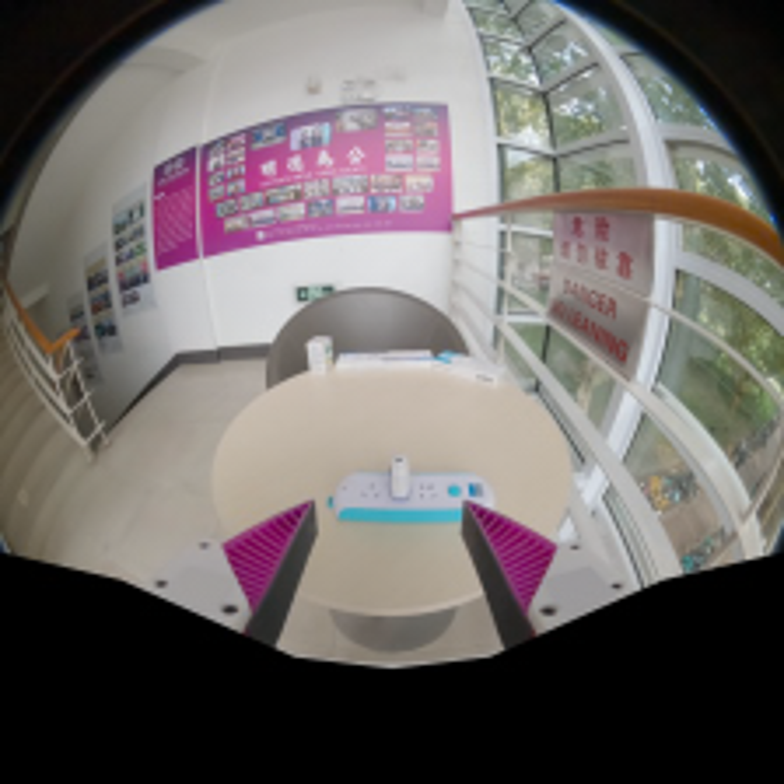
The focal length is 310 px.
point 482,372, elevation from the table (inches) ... 0.6
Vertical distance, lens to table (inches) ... 12.3
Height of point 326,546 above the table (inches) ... 0.0
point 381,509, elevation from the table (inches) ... 1.0
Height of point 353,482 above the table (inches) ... 1.1
